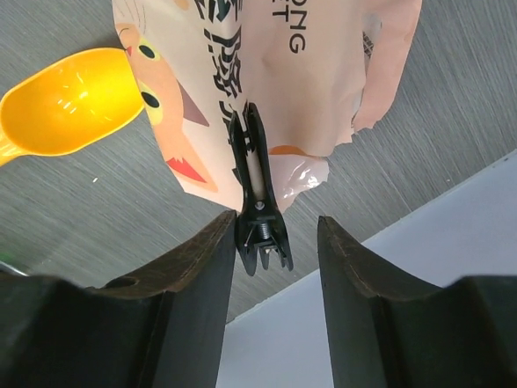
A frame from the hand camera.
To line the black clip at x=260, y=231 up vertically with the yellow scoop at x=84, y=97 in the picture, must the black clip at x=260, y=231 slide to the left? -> Yes.
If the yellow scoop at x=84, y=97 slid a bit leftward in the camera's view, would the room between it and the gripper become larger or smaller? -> Larger.
